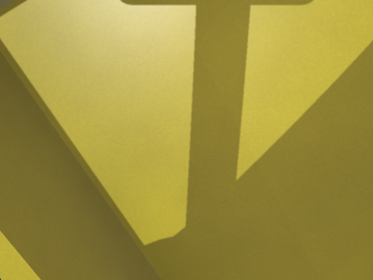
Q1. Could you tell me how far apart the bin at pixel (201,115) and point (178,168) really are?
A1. roughly 1.9 cm

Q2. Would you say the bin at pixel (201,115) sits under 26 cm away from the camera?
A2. yep

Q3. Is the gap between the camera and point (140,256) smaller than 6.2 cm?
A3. nope

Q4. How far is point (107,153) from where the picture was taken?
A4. roughly 13.2 cm

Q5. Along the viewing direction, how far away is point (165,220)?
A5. roughly 14.2 cm

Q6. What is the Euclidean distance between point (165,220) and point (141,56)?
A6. roughly 5.5 cm

